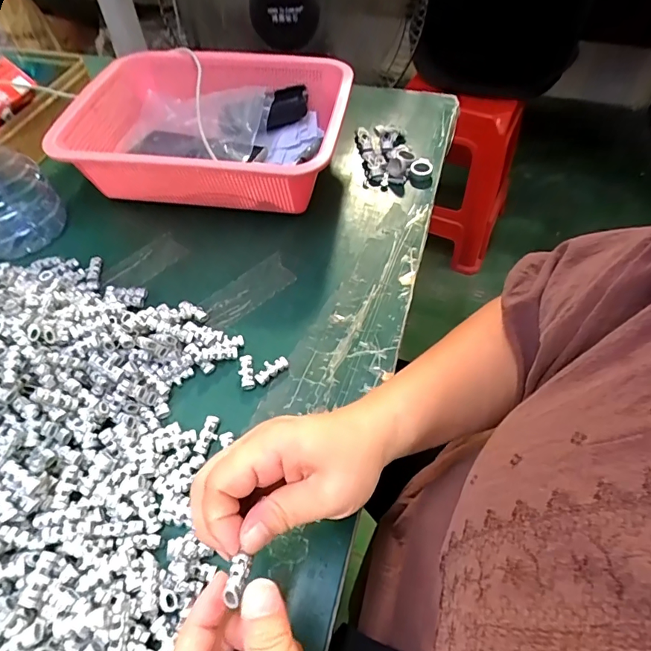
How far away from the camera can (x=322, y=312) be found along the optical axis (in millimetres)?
416

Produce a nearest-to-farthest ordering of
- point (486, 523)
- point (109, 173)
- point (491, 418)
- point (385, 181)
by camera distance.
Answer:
point (486, 523)
point (491, 418)
point (109, 173)
point (385, 181)

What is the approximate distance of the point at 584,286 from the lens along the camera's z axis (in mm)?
281

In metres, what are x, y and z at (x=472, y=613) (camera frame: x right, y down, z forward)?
(0.066, 0.129, 0.198)

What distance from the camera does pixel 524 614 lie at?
182 millimetres

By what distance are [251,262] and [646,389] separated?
0.359 meters

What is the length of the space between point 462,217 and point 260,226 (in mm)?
926

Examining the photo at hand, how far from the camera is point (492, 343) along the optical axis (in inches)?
12.59

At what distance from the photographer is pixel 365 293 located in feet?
1.396

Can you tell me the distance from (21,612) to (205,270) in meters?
0.305

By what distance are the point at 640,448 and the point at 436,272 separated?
121.2 cm

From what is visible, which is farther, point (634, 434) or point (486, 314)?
point (486, 314)

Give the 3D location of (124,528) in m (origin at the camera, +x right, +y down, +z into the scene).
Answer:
(-0.136, 0.138, 0.299)

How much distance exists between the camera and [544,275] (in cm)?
32.4

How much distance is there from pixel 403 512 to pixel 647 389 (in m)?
0.244

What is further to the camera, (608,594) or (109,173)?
(109,173)

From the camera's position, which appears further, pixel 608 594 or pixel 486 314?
pixel 486 314

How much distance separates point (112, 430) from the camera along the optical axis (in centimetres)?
33.1

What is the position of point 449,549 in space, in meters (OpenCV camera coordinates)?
(0.069, 0.124, 0.244)

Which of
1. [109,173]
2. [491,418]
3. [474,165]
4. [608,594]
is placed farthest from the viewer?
[474,165]

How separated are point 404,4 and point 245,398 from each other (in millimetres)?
606

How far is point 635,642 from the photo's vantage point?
0.151 meters

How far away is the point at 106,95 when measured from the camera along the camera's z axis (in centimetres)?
50.9
